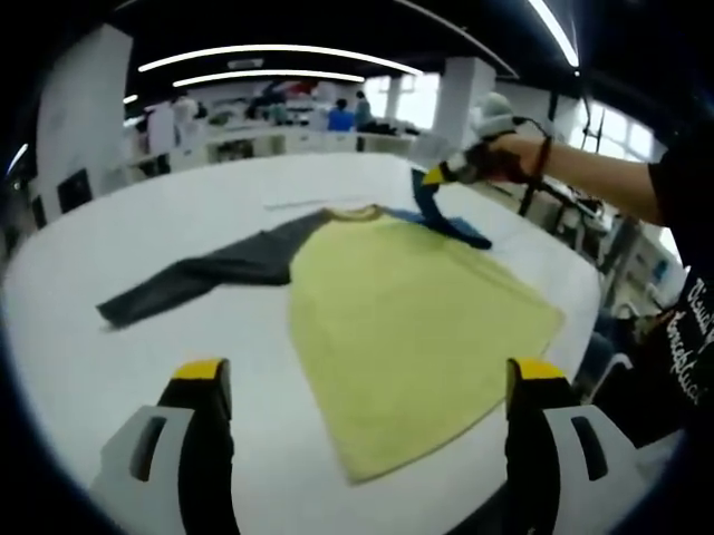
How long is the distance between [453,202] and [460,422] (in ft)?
1.998

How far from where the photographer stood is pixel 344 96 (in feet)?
16.905

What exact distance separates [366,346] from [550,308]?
1.015ft

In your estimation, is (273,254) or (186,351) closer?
(186,351)

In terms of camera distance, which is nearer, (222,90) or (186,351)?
(186,351)

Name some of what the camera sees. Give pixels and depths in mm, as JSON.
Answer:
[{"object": "yellow-green shirt", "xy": [413, 323], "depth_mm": 257}, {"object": "white table", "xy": [223, 201], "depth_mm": 488}]

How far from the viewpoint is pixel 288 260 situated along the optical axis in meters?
0.318

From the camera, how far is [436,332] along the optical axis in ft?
0.816

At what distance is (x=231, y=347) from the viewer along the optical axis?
198 millimetres

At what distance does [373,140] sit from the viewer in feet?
10.991

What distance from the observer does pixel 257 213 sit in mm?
445

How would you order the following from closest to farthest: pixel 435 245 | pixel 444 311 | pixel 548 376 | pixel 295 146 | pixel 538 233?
pixel 548 376 < pixel 444 311 < pixel 435 245 < pixel 538 233 < pixel 295 146

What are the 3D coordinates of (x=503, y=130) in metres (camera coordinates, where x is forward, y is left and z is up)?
(0.259, -0.196, 0.186)

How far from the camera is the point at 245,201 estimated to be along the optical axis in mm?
494

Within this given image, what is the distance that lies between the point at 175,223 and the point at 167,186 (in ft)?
1.251

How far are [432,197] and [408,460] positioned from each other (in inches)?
15.47

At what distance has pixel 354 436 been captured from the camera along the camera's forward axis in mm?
149

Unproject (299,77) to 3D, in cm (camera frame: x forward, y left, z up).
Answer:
(453.0, 169.2, 469.9)
